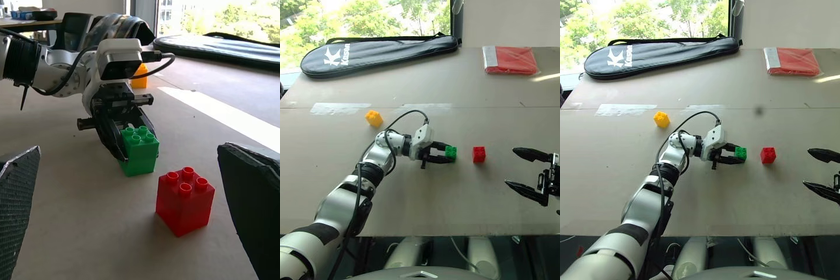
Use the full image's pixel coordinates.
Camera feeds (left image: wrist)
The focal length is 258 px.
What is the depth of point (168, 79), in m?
0.55
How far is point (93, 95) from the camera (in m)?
0.30
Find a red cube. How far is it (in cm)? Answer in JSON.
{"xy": [184, 201], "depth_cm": 18.3}
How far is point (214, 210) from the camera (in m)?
0.22
